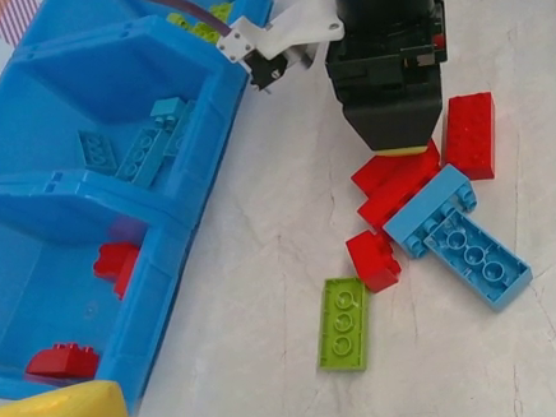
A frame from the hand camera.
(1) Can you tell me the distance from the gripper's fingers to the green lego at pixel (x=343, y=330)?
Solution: Around 10in to the green lego at pixel (x=343, y=330).
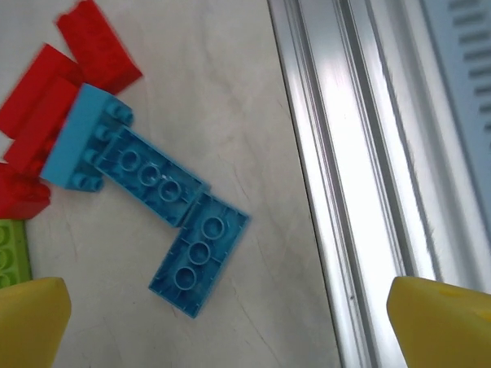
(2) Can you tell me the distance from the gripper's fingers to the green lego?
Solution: Around 7in to the green lego.
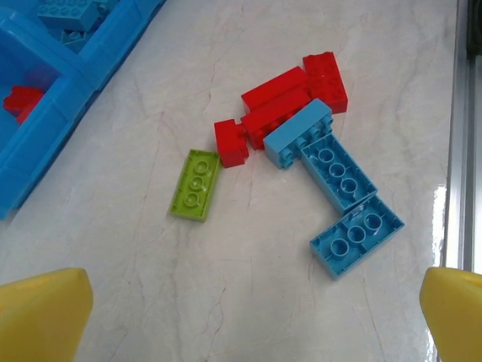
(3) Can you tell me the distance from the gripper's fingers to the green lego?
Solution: Around 8in to the green lego.
